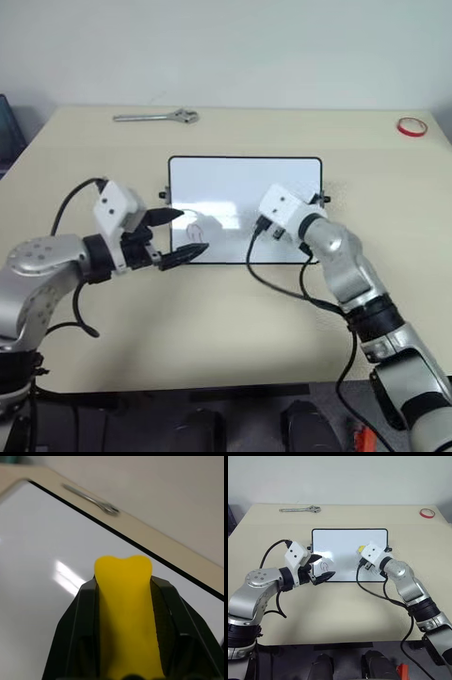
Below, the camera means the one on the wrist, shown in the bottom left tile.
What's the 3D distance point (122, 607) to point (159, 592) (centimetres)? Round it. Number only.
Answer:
2
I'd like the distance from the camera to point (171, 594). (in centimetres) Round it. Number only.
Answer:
8
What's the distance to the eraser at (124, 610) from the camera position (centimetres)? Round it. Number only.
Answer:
9
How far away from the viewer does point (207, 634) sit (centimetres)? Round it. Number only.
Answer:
6
